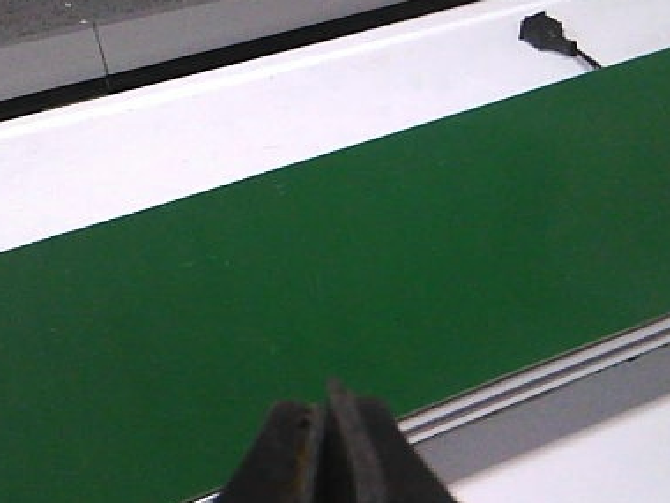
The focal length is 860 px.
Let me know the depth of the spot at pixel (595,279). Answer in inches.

14 in

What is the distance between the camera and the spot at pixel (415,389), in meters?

0.34 m

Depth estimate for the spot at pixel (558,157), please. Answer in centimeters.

42 cm

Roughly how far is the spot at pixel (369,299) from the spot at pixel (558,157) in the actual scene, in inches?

5 in

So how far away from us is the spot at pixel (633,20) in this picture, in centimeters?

61 cm

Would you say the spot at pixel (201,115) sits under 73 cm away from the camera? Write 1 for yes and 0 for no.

1

